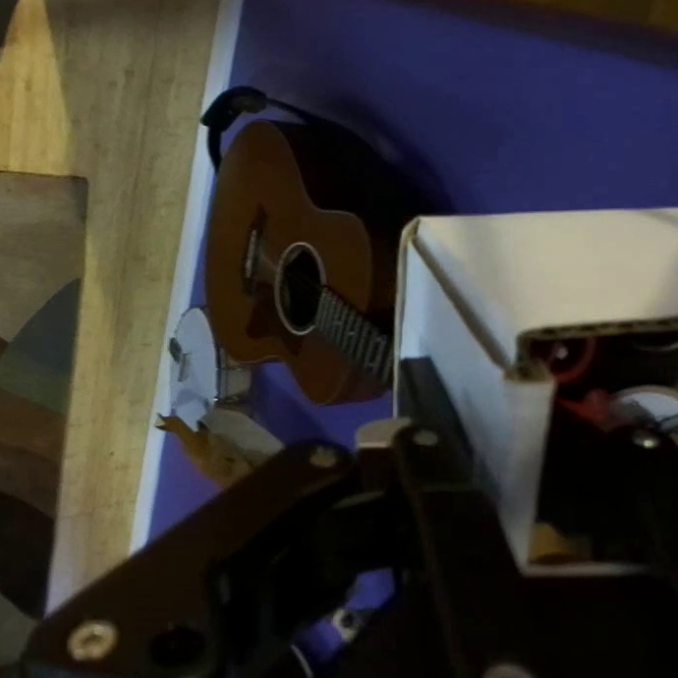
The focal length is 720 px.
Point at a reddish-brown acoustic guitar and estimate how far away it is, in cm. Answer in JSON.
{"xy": [313, 205], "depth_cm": 88.2}
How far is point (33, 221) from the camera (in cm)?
155.1
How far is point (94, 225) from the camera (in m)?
1.615
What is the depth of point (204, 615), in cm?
8.8
